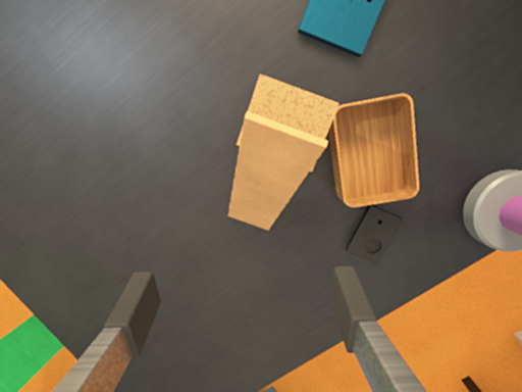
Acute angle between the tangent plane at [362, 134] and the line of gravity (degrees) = 90
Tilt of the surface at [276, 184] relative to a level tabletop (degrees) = 54
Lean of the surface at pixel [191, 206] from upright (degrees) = 90
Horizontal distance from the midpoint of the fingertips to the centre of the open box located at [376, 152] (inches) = 5
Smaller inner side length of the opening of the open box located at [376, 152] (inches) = 3
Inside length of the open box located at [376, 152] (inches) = 4
